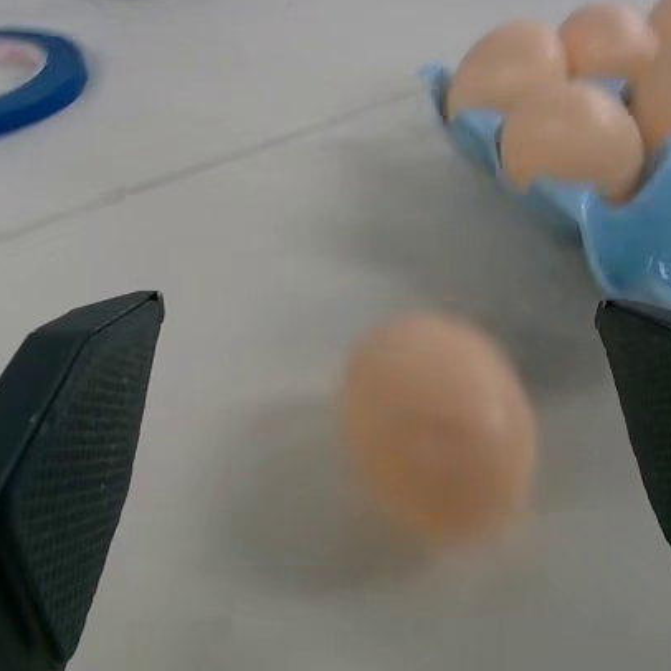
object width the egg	0.04 m
